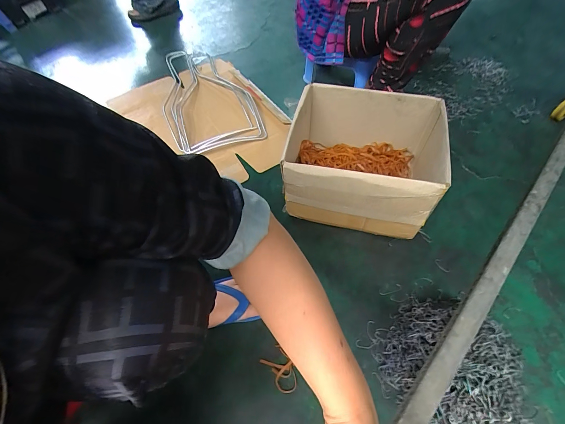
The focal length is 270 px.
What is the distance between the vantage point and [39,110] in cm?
14.0

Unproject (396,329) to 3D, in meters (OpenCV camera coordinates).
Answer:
(0.227, 0.235, 0.534)

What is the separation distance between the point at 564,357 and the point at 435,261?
0.272 metres

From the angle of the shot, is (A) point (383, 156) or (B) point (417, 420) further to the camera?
(A) point (383, 156)

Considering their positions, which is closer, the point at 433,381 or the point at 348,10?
the point at 433,381

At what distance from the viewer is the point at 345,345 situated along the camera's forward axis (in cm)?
25.0

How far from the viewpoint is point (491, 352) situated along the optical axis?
0.409m

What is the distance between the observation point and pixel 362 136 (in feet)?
2.468

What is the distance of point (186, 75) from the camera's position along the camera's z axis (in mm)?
993

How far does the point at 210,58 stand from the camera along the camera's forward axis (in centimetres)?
105.9

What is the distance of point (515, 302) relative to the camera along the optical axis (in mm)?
553

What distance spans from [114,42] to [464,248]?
1716 millimetres

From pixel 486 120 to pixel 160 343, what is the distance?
108.5 cm

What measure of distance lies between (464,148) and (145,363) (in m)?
0.915

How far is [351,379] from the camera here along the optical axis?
23.2cm

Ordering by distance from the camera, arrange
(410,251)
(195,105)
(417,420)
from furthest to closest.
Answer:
(195,105) → (410,251) → (417,420)

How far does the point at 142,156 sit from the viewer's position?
182 millimetres

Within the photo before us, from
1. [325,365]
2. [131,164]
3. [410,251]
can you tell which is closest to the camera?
[131,164]

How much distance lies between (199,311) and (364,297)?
1.428 feet

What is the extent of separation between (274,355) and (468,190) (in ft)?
2.082

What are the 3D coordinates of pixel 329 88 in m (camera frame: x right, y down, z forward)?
(0.113, -0.294, 0.656)

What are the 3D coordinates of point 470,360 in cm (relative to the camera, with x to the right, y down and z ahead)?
(28.4, 22.4, 40.0)

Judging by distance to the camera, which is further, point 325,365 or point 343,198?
point 343,198
